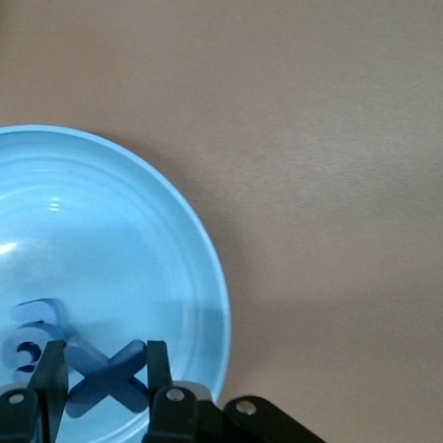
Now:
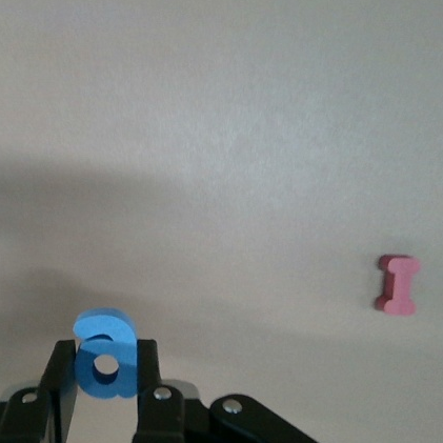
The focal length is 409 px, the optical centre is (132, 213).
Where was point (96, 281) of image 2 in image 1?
out of view
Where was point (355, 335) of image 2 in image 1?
out of view
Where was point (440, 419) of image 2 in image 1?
out of view
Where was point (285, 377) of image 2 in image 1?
out of view
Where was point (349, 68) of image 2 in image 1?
out of view
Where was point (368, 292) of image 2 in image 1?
out of view
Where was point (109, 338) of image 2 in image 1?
moved
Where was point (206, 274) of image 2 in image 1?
out of view
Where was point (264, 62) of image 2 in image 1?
out of view
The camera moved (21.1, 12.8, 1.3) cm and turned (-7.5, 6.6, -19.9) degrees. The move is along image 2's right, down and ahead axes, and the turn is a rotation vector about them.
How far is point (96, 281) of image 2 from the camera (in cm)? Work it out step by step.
Same point in image 1: out of view, so can't triangulate
Depth by eye: about 22.7 cm
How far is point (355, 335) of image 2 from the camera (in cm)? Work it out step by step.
Same point in image 1: out of view, so can't triangulate
Depth by eye: about 22.7 cm
